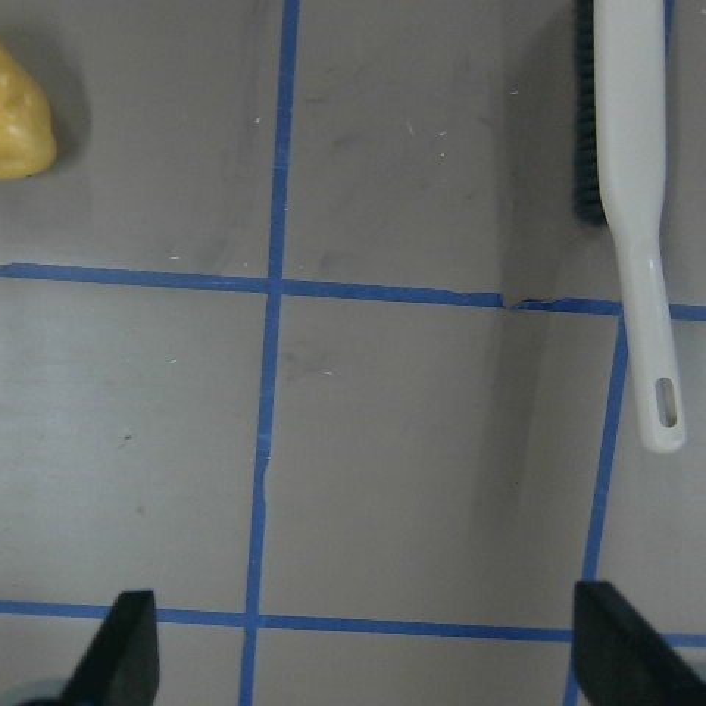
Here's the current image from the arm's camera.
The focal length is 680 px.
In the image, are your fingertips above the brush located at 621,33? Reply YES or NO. NO.
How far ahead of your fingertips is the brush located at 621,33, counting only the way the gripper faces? 24.8 centimeters from the fingertips.
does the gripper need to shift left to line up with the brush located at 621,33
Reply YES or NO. NO.
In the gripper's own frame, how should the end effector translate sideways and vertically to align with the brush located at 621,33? The gripper should go 16.2 centimeters right and 21.5 centimeters up.
